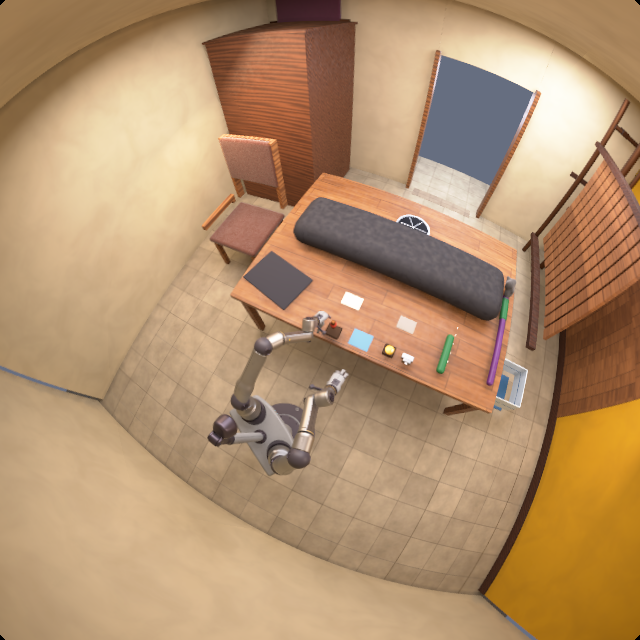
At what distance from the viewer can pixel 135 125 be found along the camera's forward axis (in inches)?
59.21

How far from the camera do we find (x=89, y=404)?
2.097 meters

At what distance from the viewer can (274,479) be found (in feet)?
6.858

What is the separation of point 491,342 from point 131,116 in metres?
3.444

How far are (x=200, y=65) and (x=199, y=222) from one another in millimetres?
1878

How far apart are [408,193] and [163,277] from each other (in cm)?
338.4

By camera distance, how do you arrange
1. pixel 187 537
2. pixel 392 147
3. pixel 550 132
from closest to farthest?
1. pixel 187 537
2. pixel 550 132
3. pixel 392 147

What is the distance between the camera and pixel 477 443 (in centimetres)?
211.6

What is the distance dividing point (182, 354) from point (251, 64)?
295.8cm

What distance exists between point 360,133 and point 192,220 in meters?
2.466

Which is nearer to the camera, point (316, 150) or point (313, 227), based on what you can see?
point (313, 227)

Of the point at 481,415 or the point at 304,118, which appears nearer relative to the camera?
the point at 304,118

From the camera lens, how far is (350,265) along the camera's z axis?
6.654 feet

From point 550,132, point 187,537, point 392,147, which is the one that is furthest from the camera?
point 392,147

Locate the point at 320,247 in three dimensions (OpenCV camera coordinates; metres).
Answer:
(0.004, -0.542, 1.972)

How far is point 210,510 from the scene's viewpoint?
180.3 centimetres

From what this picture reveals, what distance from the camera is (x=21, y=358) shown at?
125.6cm

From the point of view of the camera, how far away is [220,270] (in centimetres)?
295.9

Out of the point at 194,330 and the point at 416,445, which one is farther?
the point at 194,330

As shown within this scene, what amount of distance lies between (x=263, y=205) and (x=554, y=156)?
3.762 m

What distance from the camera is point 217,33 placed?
57.94 inches

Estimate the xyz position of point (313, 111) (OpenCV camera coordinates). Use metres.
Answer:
(-0.061, -1.942, 1.999)

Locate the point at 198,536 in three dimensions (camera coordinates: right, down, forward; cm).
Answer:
(-84.8, 151.1, 132.5)
